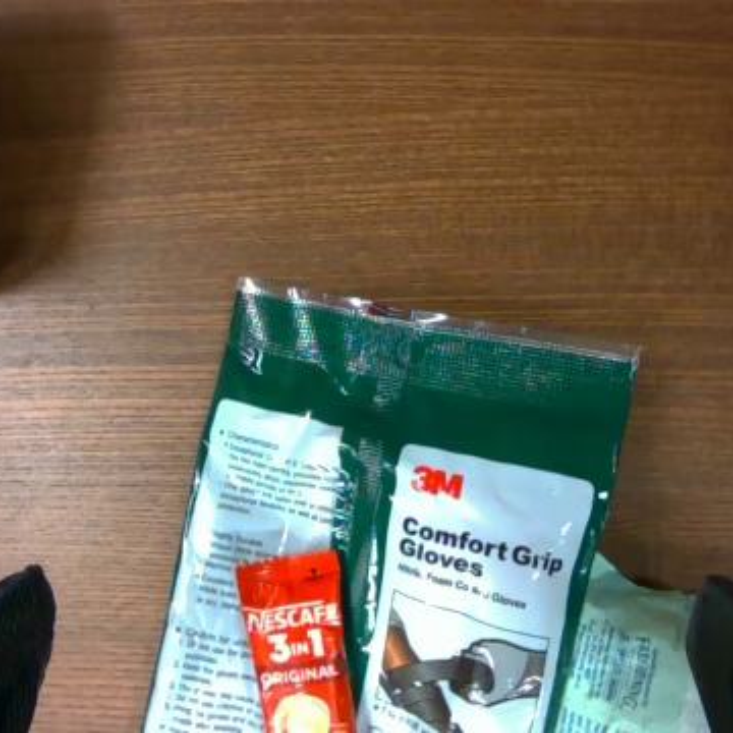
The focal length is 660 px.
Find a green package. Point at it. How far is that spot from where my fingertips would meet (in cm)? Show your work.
Where the fingertips would meet: at (368, 607), depth ≈ 9.5 cm
Green package: at (410, 446), depth ≈ 21.1 cm
Forward = object depth − fingertip depth = 21.1 − 9.5 = 11.6 cm
Right of the fingertips ≈ 1.3 cm
Down from the fingertips ≈ -0.9 cm
Straight-line distance = √(forward² + right² + down²) = √(11.6² + 1.3² + (-0.9)²) = 11.7 cm
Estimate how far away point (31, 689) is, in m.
0.090
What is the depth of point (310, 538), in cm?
21.4
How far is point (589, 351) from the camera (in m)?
0.211
